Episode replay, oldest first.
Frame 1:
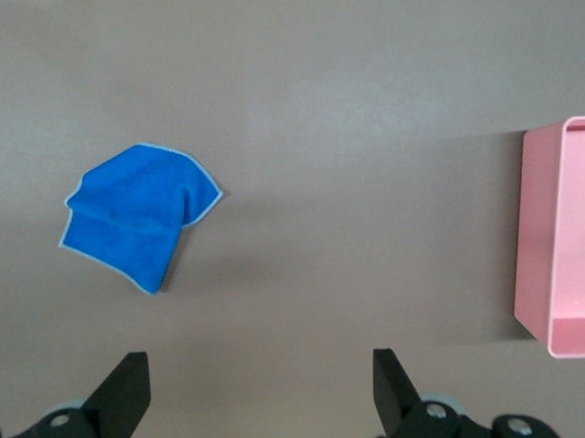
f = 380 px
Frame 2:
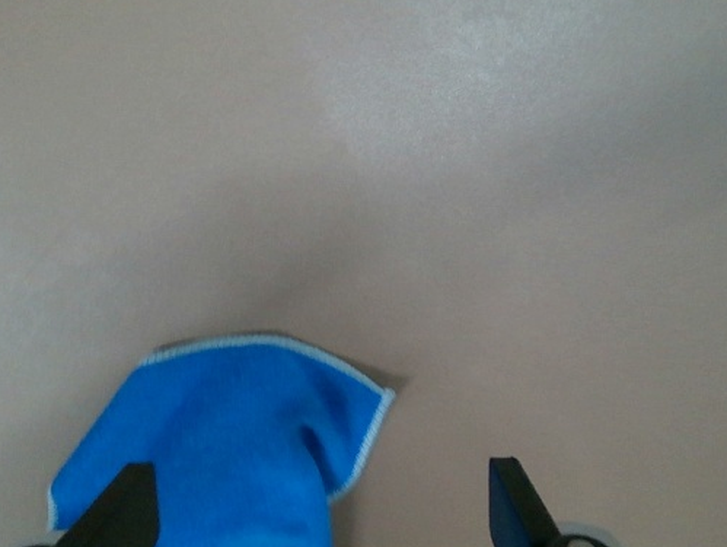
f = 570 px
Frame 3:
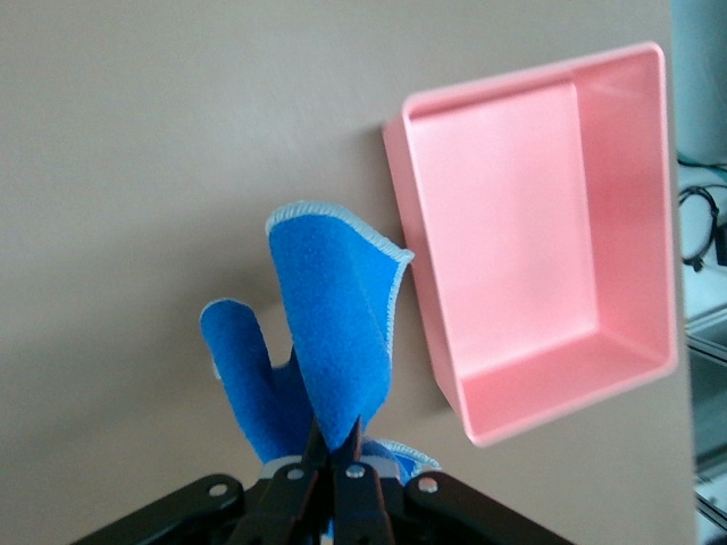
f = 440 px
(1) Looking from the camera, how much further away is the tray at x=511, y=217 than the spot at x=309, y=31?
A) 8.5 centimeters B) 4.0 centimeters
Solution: A)
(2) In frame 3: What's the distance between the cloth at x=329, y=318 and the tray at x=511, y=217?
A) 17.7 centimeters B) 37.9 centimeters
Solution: B)
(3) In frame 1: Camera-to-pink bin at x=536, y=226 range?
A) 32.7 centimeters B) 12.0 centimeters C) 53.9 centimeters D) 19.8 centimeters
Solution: C)
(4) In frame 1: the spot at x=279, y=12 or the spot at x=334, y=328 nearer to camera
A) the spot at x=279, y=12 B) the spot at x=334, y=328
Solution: A)
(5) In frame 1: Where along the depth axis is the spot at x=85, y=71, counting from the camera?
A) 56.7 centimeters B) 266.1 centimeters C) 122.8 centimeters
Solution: A)
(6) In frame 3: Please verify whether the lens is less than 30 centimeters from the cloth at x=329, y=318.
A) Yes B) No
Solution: A)
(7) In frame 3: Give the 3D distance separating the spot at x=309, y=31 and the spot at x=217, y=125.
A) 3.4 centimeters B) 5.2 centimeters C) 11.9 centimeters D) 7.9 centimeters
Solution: C)
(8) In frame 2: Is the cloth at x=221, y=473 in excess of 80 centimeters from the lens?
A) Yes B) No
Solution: B)
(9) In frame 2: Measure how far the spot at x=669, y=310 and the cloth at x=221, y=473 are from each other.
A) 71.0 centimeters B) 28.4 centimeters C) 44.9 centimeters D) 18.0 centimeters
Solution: B)
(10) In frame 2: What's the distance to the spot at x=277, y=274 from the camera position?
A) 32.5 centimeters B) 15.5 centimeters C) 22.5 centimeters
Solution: A)
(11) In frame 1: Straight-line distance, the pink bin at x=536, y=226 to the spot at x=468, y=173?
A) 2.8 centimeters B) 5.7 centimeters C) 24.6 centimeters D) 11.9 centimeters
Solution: D)
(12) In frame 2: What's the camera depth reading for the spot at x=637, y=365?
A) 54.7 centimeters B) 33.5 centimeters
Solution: B)
